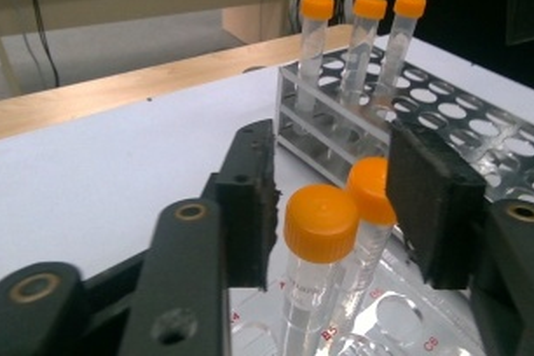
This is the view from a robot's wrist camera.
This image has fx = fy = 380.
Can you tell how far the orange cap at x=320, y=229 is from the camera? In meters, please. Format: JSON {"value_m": 0.099}
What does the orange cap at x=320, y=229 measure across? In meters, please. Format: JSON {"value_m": 0.019}
